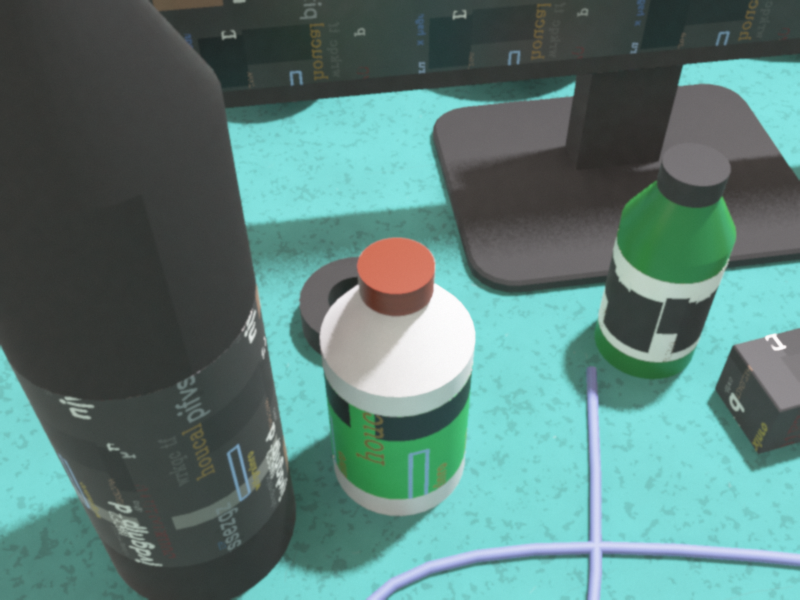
- the spot at (778, 366)-the spot at (205, 462) closer to camera: The spot at (205, 462)
- the spot at (608, 433) depth: 46.5 cm
- lens-to-bottle seen at (667, 265) distance: 42.7 cm
- sensor-to-spot at (270, 277) distance: 54.0 cm
- range to the spot at (598, 142): 57.3 cm
- the spot at (47, 106) distance to camera: 22.5 cm
- the spot at (67, 60) camera range: 22.3 cm
